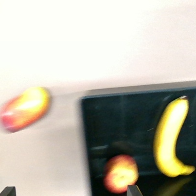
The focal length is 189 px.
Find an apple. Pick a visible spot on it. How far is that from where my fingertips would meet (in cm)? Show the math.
Where the fingertips would meet: pixel (72, 190), depth ~ 16.4 cm
Apple: pixel (121, 173), depth ~ 39.9 cm
Ahead = object depth - fingertip depth = 39.9 - 16.4 = 23.5 cm
Right of the fingertips ~ 8.9 cm
Down from the fingertips ~ 5.3 cm
Distance = sqrt(ahead**2 + right**2 + down**2) = sqrt(23.5**2 + 8.9**2 + 5.3**2) = 25.7 cm
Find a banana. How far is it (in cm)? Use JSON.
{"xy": [173, 139], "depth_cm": 40.1}
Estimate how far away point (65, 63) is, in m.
0.39
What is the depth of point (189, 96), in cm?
39.3
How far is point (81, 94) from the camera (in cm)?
41.1
